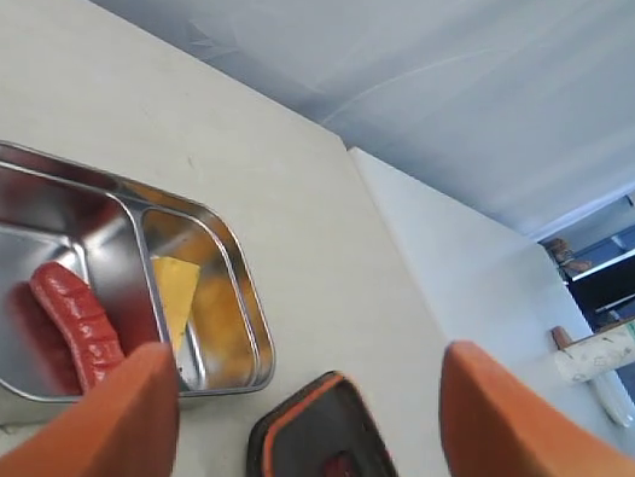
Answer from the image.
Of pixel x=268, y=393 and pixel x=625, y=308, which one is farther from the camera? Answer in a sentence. Between pixel x=625, y=308 and pixel x=268, y=393, the greater distance from the camera belongs to pixel x=625, y=308.
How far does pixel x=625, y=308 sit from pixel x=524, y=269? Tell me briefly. Pixel x=524, y=269 and pixel x=625, y=308 sit about 4.01 meters from each other.
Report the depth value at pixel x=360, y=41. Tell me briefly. The photo places pixel x=360, y=41 at a depth of 0.92 meters.
